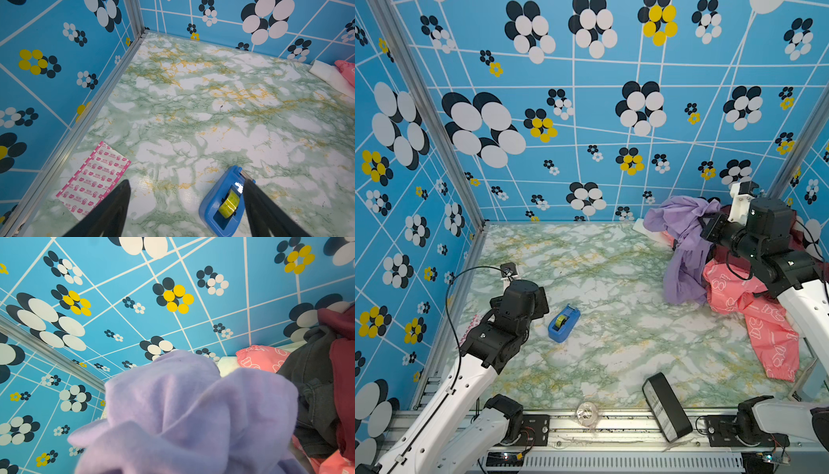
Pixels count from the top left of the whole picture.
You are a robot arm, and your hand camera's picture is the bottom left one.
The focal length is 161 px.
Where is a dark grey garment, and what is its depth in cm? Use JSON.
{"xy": [313, 383], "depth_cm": 26.6}
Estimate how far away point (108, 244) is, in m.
0.38
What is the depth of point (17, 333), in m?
0.62
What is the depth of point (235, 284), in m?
0.41
